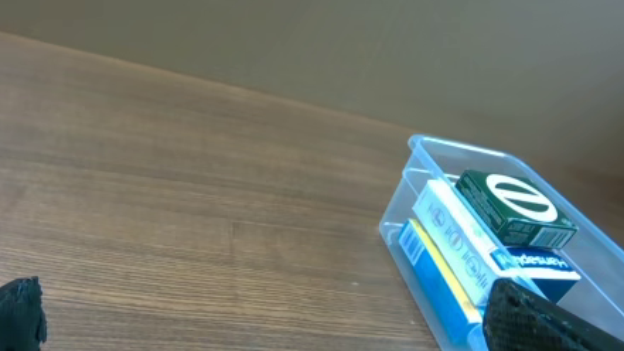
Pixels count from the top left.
How far the fingers are from the container located at <620, 299>? (Unit: metres) 0.35 meters
